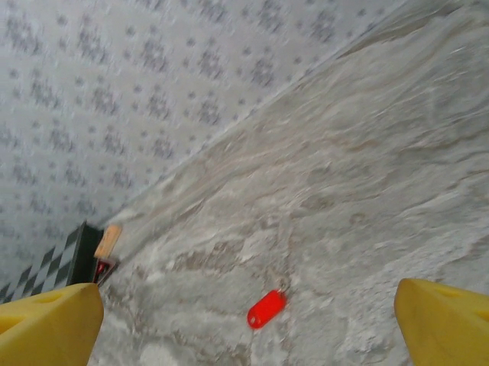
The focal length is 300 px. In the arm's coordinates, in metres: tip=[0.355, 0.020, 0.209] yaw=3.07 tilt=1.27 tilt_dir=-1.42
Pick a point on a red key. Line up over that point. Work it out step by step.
Red key: pixel (270, 305)
Where the gripper would land: below the picture
Gap right in the picture: about -0.102 m
Gap up in the picture: about 0.075 m
Picture right, in the arm's axes = (cos(yaw), sin(yaw)) = (cos(3.07), sin(3.07)) = (-0.997, 0.072)
Picture up, in the arm's axes = (-sin(yaw), cos(yaw)) = (-0.072, -0.997)
Move = gap right * picture right + gap up * picture up = -0.102 * (-0.997, 0.072) + 0.075 * (-0.072, -0.997) = (0.096, -0.082) m
New position = tip + move = (0.355, 0.020) + (0.096, -0.082) = (0.451, -0.062) m
Distance to move = sqrt(0.096^2 + (-0.082)^2) = 0.126 m
Lined up already (within 0.02 m)? 0.126 >= 0.02, so no
